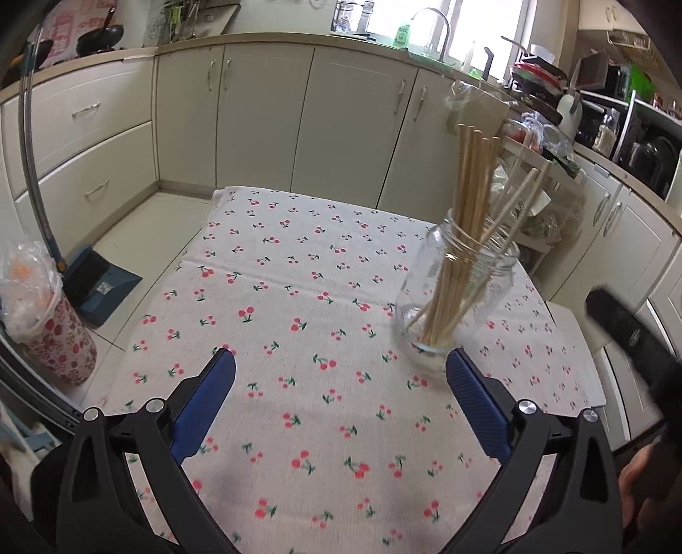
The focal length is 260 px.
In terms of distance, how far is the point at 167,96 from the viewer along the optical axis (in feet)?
2.54

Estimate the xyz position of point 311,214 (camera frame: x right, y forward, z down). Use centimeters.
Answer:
(-3.8, 36.2, -8.8)

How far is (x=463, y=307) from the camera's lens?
200 millimetres

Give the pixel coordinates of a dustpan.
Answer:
(98,286)

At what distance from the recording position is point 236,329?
0.20 meters

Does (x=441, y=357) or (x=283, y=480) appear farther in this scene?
(x=441, y=357)

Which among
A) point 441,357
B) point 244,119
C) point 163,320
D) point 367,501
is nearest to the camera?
point 367,501

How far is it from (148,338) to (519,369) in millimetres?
367

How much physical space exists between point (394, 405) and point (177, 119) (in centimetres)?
131.0

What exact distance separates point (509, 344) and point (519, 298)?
10.5 cm

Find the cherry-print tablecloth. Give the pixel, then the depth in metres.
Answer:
(299, 277), 0.267 metres

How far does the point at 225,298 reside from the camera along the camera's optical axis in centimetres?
22.4

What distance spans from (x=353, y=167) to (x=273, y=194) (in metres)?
0.68

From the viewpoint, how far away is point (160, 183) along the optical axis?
109.4 cm

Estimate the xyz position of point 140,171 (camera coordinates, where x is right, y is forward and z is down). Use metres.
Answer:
(-0.947, 0.908, -0.506)

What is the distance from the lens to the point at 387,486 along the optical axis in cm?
13.4

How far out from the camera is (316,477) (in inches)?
5.24

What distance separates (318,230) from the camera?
0.34 meters

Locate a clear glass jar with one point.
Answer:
(458, 294)

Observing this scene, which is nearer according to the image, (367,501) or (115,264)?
(367,501)

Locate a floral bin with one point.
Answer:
(56, 341)
